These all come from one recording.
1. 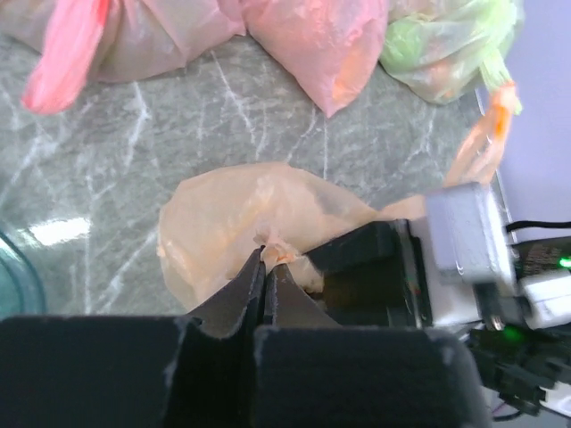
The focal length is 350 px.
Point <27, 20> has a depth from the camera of 315mm.
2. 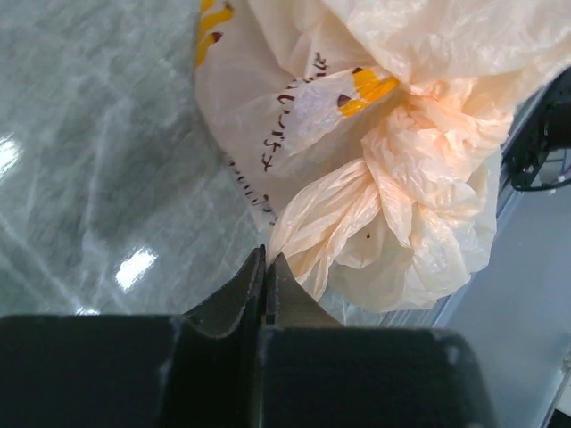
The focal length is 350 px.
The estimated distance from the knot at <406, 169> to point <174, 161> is 149mm.
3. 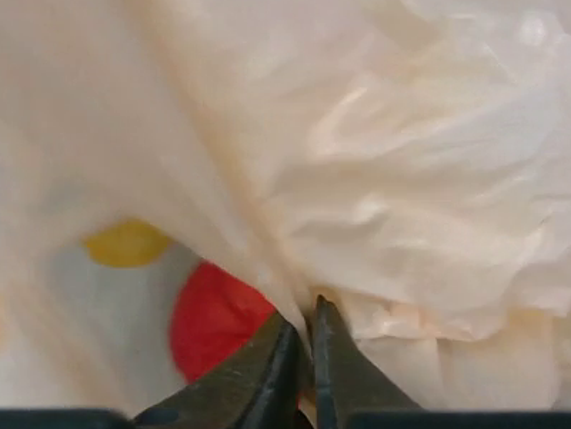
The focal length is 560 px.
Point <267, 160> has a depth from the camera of 155mm.
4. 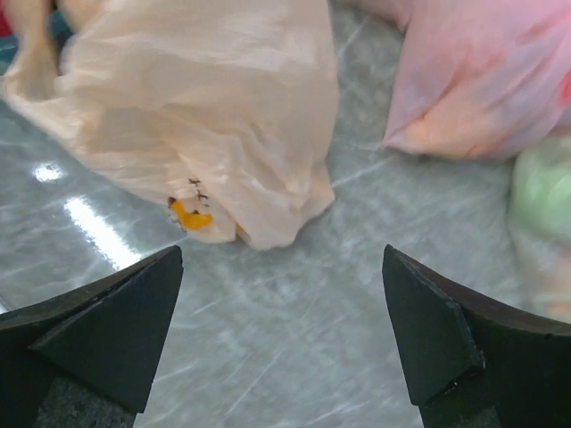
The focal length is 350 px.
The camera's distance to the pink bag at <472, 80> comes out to 313mm.
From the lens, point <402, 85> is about 350mm away.
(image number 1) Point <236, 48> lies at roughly 461mm from the camera.
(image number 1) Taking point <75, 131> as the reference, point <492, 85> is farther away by 175mm.
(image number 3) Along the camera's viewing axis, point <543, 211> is 139mm out.
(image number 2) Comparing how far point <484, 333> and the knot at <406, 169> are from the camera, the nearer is the knot at <406, 169>.
